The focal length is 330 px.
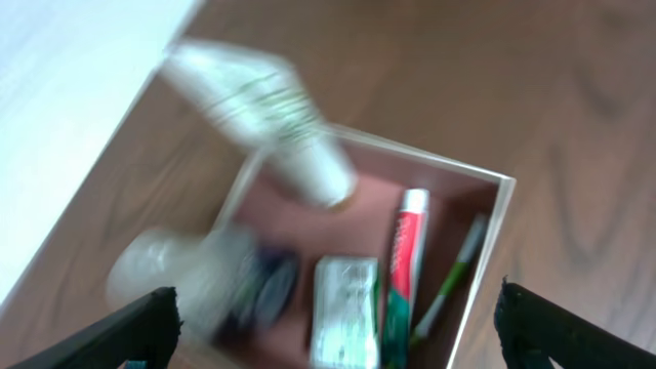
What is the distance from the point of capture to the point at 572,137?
0.293 m

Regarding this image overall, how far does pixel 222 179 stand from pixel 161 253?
211mm

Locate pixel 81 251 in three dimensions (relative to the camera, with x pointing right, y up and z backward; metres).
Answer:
(-0.320, -0.086, -0.423)

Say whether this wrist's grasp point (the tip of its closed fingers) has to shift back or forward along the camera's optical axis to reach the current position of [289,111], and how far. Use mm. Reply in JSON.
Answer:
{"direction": "forward", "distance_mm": 76}

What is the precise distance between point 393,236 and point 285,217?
0.113m

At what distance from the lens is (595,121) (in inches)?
11.49

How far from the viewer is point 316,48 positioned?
1.382ft

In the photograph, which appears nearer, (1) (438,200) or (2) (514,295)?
(2) (514,295)

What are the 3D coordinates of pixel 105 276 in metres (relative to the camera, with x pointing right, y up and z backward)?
(-0.272, -0.110, -0.398)

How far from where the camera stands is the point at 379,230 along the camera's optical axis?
1.038 feet

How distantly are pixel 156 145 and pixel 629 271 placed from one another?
51.7 cm

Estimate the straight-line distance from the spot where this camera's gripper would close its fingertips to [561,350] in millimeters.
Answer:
56

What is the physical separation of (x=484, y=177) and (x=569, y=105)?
0.511ft

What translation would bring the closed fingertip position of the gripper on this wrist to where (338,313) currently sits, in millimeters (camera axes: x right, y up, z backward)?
(8, -71, -177)

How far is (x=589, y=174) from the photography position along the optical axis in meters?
0.279

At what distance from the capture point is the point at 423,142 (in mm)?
334

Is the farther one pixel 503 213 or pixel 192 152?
pixel 192 152

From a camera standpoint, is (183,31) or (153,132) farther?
(183,31)

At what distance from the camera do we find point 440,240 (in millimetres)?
296

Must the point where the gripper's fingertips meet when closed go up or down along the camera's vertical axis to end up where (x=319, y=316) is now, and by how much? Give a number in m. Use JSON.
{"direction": "down", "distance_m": 0.075}

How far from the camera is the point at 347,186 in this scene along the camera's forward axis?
0.298 meters

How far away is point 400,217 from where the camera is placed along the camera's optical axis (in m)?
0.310

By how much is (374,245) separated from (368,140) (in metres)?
0.107

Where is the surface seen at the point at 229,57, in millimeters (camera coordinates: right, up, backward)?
(-47, 59, -154)

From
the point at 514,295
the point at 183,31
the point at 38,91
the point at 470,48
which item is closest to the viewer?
the point at 514,295

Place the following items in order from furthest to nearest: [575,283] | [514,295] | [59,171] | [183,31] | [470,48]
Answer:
1. [183,31]
2. [59,171]
3. [470,48]
4. [575,283]
5. [514,295]

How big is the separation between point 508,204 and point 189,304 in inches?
10.47
